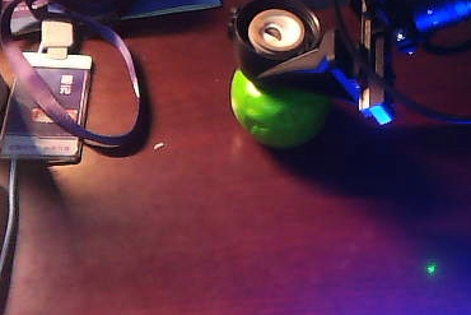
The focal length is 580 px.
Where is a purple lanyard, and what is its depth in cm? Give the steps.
Location: (27, 77)
Endpoints: (40, 105), (113, 31)
Apparent size = sqrt((113 - 40)^2 + (105 - 31)^2) = 104 px
True size: about 9.4 cm
Distance = focal length * true size / apparent size = 580 * 9.4 / 104 = 52.4 cm
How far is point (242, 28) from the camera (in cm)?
41.0
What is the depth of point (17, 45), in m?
0.52
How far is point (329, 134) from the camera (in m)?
0.50
